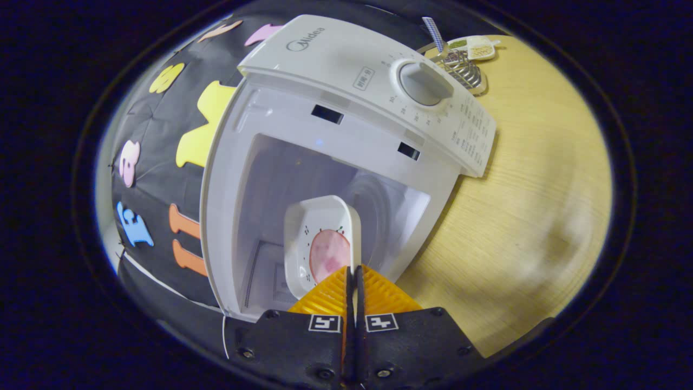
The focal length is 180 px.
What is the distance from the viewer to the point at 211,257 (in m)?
0.123

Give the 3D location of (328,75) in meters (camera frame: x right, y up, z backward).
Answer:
(-0.012, 0.083, -0.077)

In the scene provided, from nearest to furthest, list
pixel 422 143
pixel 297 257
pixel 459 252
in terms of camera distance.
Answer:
pixel 422 143 < pixel 459 252 < pixel 297 257

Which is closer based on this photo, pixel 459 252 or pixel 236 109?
pixel 236 109

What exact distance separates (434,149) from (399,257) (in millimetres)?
145

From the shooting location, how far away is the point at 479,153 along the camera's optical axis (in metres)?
0.131

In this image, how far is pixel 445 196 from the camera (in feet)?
0.574

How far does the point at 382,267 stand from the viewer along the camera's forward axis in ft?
0.692

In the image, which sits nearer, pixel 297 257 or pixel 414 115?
pixel 414 115

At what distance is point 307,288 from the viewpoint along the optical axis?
0.681 ft

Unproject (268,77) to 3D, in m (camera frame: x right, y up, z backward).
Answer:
(-0.050, 0.086, -0.073)

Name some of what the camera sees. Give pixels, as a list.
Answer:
- wire rack [461, 65]

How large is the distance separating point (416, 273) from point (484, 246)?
10.6 cm

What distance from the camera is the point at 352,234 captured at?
143 mm

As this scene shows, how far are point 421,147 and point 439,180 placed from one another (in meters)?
0.051

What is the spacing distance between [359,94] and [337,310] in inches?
5.60

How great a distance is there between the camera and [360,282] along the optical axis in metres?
0.111

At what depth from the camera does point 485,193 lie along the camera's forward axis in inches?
5.98
